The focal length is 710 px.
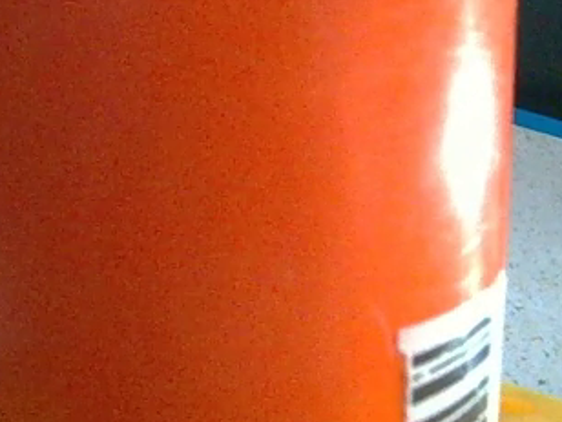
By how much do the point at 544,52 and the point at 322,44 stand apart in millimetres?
609

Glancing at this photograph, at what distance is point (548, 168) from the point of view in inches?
20.62

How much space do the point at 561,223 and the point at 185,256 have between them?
17.65 inches

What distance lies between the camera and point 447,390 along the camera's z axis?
0.059 metres

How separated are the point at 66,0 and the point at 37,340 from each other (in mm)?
25

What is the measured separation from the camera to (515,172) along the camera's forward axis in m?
0.505

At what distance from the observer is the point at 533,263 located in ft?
1.357

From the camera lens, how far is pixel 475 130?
0.184 feet

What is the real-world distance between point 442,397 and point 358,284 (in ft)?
0.042

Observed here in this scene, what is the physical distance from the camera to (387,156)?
0.051 m

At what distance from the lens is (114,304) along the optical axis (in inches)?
1.98

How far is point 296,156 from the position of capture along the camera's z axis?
0.049 metres

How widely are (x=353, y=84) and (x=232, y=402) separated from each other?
0.079 ft

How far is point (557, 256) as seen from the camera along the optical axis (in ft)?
1.396

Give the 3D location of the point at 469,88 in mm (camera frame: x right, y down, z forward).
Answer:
(14, -9, 55)

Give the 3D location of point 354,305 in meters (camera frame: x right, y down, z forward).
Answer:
(0.005, 0.007, 0.053)

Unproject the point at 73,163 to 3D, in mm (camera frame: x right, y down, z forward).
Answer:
(-14, -3, 48)
